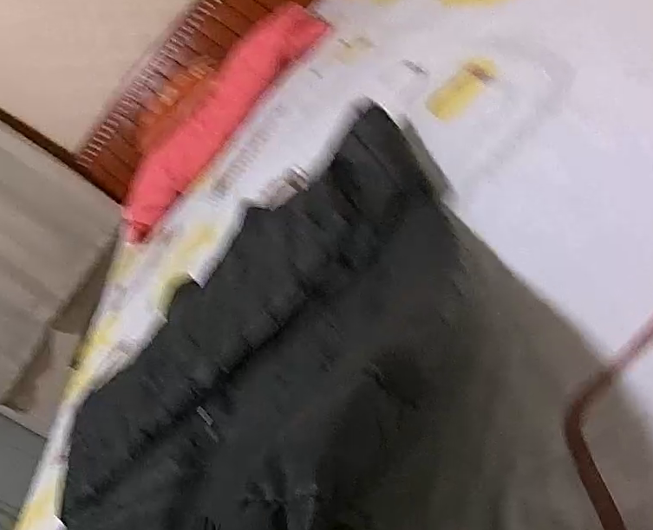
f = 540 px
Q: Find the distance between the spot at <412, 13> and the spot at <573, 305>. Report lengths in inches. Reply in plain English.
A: The segment joining the spot at <412, 13> and the spot at <573, 305> has a length of 29.7 inches.
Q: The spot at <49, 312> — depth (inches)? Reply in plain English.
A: Measured from the camera, the spot at <49, 312> is 83.8 inches away.
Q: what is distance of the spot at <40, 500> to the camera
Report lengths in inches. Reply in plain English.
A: Measured from the camera, the spot at <40, 500> is 29.5 inches away.
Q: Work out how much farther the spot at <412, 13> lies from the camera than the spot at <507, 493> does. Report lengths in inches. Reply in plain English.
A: The spot at <412, 13> sits deeper in the scene than the spot at <507, 493>, by 25.4 inches.
